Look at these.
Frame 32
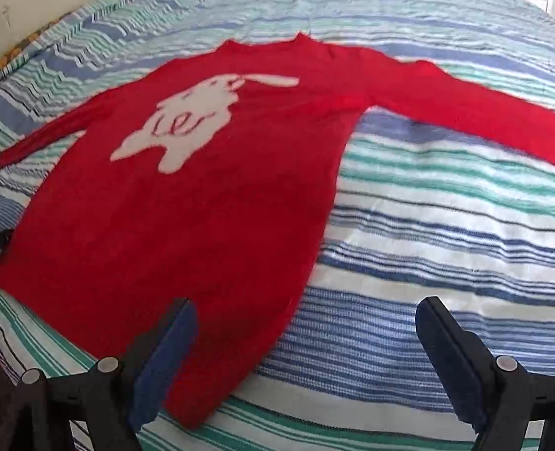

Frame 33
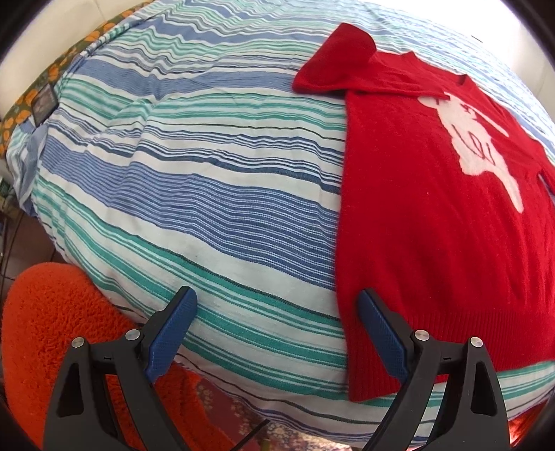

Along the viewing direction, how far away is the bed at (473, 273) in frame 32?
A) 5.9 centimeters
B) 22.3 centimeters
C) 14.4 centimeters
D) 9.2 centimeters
C) 14.4 centimeters
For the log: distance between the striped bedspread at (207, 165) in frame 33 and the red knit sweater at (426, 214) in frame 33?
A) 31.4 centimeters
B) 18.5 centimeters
B) 18.5 centimeters
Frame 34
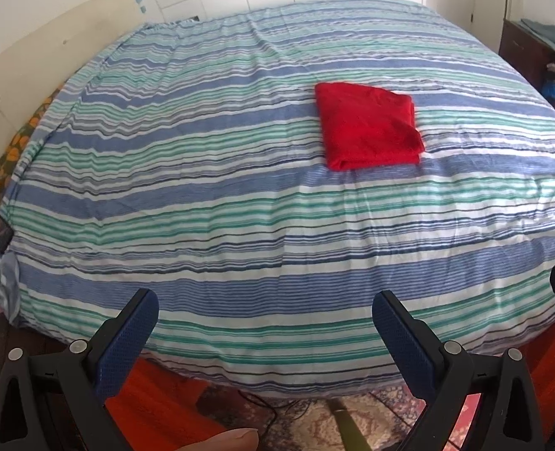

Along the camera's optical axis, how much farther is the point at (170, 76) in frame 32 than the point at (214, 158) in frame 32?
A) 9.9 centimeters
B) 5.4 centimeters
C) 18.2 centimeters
C) 18.2 centimeters
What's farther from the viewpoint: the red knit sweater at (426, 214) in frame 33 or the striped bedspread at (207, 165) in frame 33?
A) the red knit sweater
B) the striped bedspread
B) the striped bedspread
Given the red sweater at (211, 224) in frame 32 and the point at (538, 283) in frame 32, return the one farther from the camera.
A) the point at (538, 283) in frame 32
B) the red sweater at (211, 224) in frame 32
B) the red sweater at (211, 224) in frame 32
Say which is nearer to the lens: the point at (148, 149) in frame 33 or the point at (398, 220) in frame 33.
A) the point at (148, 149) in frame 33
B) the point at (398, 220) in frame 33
B) the point at (398, 220) in frame 33
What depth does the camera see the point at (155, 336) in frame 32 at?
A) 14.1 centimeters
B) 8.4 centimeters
B) 8.4 centimeters
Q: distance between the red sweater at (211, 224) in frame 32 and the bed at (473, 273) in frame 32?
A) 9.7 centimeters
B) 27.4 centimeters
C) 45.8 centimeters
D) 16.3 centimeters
D) 16.3 centimeters
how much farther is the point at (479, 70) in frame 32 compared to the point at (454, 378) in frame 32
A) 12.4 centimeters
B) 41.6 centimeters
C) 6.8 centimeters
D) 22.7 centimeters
D) 22.7 centimeters
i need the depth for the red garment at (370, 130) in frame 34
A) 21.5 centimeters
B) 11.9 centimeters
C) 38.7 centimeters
C) 38.7 centimeters
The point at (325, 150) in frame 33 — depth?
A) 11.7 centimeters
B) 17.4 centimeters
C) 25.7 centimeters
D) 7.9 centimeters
B) 17.4 centimeters
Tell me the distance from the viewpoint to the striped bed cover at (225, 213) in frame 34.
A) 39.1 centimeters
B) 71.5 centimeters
A) 39.1 centimeters
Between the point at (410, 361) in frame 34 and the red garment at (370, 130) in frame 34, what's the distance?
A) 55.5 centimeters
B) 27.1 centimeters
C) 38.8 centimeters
C) 38.8 centimeters
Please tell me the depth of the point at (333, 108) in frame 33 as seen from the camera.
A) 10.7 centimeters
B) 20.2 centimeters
B) 20.2 centimeters
